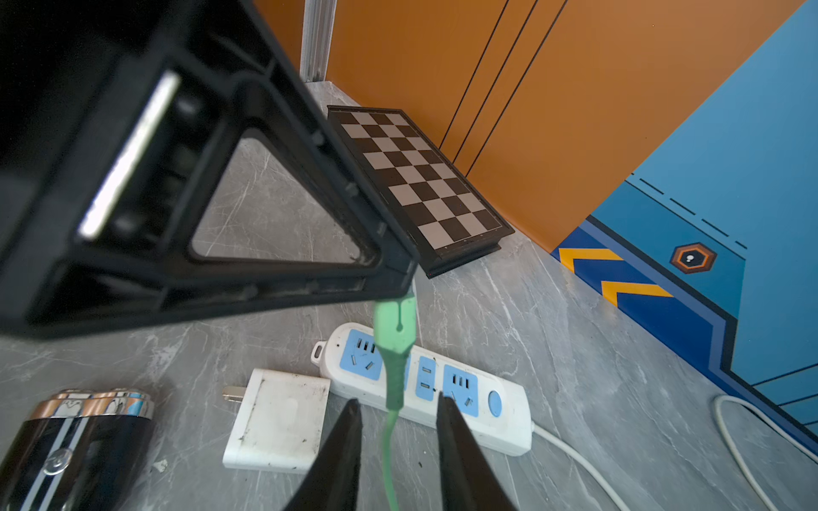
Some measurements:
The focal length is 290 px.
the charger block - width (mm) ... 55
the shaver depth estimate (mm) ... 152
